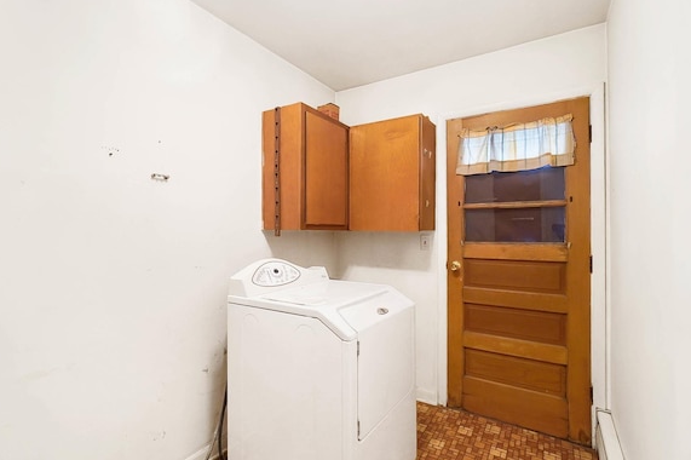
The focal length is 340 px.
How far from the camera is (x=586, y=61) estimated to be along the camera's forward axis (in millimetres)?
2187

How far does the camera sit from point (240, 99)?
6.95ft

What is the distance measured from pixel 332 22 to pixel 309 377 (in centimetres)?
196

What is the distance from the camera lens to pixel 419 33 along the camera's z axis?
7.22 ft

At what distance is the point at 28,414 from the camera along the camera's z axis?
4.01 ft

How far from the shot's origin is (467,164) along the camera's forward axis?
251cm

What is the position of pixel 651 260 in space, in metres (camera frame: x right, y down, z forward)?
(1.02, 0.10, 1.20)

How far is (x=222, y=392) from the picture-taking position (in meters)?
1.96

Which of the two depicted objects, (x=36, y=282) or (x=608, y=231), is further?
(x=608, y=231)

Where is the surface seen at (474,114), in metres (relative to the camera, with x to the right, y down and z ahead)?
(0.92, -0.82, 2.50)

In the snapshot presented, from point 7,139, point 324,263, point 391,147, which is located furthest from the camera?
point 324,263

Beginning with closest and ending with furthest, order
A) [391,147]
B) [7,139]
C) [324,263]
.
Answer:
[7,139]
[391,147]
[324,263]

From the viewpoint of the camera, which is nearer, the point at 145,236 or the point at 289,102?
the point at 145,236

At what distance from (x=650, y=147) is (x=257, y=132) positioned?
76.6 inches

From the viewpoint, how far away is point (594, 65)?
2165mm

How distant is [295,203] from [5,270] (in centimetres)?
135

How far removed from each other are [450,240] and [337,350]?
59.0 inches

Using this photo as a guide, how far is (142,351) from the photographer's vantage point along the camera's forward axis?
1.57 m

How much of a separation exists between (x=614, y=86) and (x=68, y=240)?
8.99 ft

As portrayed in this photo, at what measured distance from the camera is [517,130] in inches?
92.3

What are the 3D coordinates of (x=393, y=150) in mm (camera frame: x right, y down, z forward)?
(335, -556, 2436)

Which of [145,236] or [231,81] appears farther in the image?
[231,81]

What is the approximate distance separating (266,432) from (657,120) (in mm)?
1918
